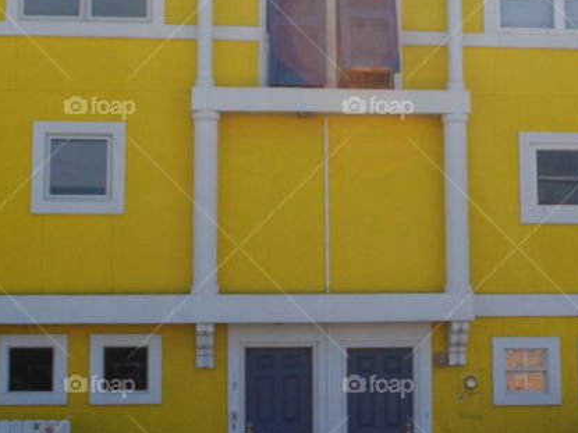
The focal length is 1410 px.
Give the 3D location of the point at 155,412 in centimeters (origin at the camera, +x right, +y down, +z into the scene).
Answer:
(-182, 268, 1951)

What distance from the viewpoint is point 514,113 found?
20230mm

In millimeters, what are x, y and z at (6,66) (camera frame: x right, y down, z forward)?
(-3937, -2100, 19700)

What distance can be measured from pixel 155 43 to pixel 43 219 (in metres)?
2.90

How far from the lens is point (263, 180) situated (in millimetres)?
19771

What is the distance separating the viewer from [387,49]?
19577mm

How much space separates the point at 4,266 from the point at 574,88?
8494mm

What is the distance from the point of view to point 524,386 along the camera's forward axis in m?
20.1

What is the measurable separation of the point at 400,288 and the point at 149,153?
400cm

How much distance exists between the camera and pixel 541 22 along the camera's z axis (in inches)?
807

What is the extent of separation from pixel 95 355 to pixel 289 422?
2828 millimetres

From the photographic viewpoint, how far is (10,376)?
1948cm

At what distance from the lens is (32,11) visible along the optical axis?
65.5 feet

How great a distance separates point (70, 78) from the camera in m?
19.7

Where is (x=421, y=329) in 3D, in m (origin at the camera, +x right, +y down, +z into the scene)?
(1.86, 1.58, 19.82)

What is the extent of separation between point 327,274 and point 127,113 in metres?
3.61

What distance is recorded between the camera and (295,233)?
19762mm

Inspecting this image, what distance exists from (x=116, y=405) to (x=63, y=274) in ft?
6.32
